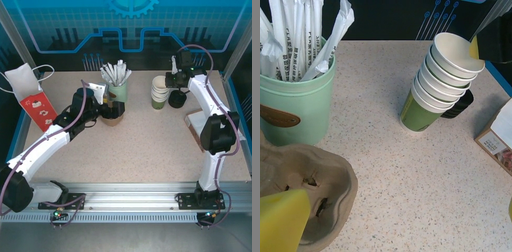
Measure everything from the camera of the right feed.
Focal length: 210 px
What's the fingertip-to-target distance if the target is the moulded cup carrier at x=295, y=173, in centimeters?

approx 21.8 centimeters

